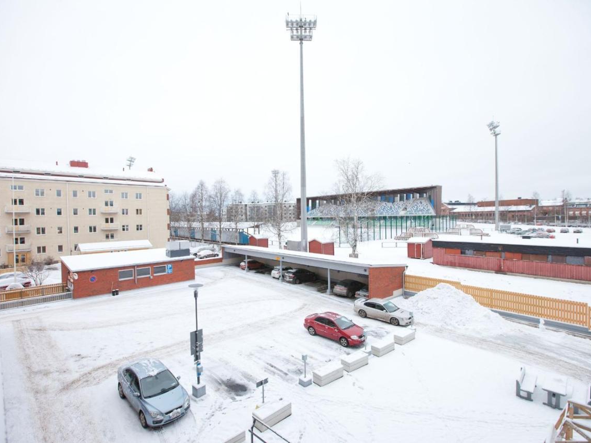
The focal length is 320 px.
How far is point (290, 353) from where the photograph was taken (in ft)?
45.2

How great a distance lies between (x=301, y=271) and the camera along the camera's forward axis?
27847 millimetres

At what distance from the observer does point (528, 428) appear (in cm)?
920

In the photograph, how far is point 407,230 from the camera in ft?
179

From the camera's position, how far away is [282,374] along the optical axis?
12.1 meters

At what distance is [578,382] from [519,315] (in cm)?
646

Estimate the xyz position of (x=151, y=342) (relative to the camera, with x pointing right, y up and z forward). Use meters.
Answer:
(-6.87, -5.79, 14.89)

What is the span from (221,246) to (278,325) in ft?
69.9

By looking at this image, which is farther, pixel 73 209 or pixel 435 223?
pixel 435 223

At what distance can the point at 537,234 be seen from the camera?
159 feet

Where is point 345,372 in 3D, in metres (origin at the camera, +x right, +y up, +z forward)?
(1.91, -5.82, 12.23)

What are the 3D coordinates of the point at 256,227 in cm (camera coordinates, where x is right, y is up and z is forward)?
(-847, -127, 6764)

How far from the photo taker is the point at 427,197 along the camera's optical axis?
64.4 metres

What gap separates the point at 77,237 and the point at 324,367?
41686 millimetres

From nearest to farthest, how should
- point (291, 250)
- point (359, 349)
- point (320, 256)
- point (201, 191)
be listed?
point (359, 349), point (320, 256), point (291, 250), point (201, 191)

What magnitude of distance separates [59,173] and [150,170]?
48.1ft

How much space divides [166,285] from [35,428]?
710 inches

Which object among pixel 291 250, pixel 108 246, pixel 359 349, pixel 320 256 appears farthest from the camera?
pixel 108 246

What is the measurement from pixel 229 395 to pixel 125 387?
3373mm

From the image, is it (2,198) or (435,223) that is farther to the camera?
(435,223)

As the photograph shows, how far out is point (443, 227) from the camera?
76.0 metres

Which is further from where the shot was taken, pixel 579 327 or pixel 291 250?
pixel 291 250

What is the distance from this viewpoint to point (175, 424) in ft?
30.5
